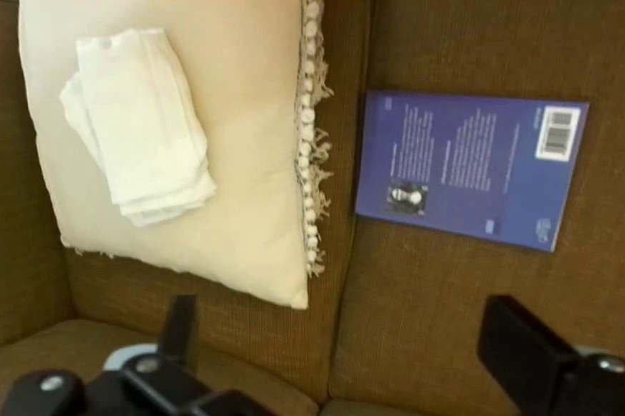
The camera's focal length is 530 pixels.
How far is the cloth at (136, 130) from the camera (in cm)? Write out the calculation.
Physical size ≈ 20.7 cm
Endpoints: (106, 37), (166, 219)
Apparent size = √((166 - 106)² + (219 - 37)²) = 192 px
Depth = focal length × physical size / apparent size = 530 × 20.7 / 192 = 57.1 cm
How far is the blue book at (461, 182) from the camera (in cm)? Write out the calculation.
Physical size ≈ 15.7 cm
Endpoints: (452, 232), (478, 96)
Apparent size = √((478 - 452)² + (232 - 96)²) = 138 px
Depth = focal length × physical size / apparent size = 530 × 15.7 / 138 = 60.3 cm
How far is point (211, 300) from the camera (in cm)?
85.1
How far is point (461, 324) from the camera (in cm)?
66.6
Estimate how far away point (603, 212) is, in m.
0.550
